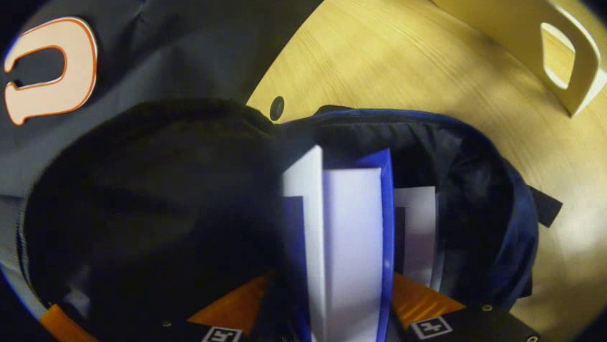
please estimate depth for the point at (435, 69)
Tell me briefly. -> 21.9 centimetres.
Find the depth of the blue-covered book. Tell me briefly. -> Around 9.2 centimetres.
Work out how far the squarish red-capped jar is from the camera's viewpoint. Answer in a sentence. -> No squarish red-capped jar in view, so I can't say.
